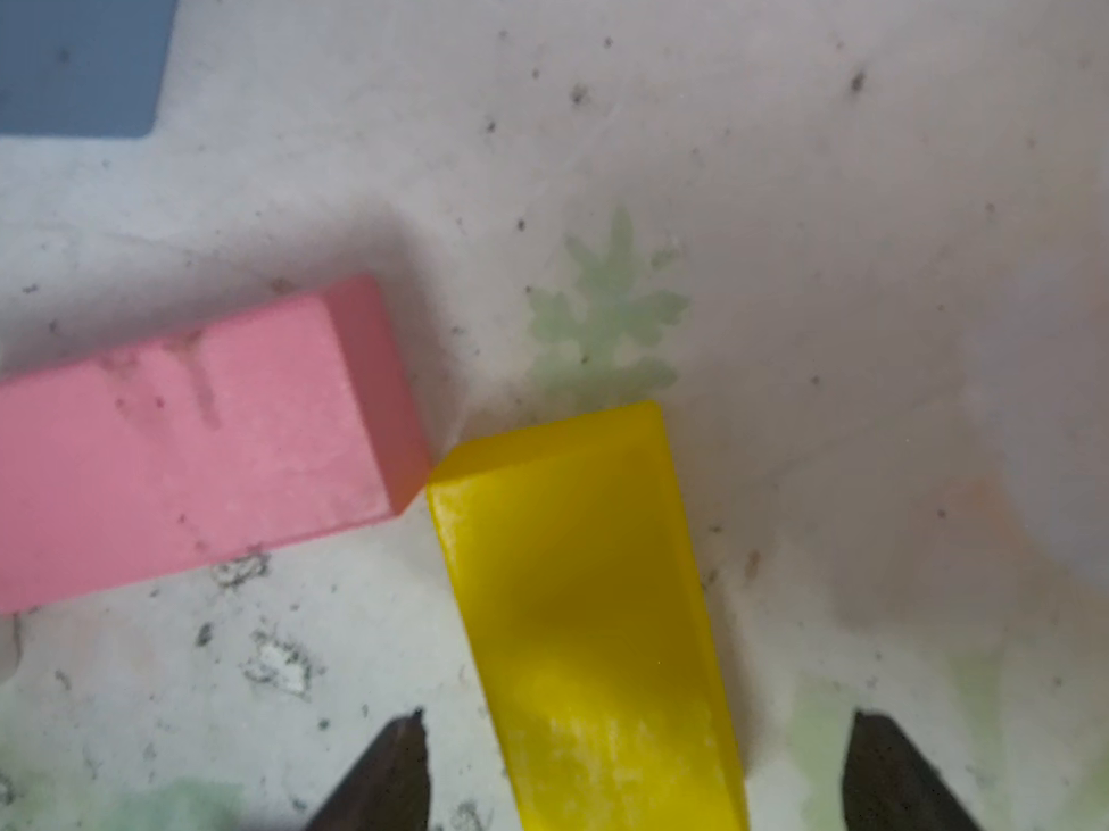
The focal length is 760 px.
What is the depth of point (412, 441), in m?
0.104
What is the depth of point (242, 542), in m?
0.099
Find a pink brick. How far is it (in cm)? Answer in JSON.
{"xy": [230, 438], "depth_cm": 9.6}
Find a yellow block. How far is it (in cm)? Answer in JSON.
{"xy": [556, 504], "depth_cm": 9.4}
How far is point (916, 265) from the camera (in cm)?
10.0
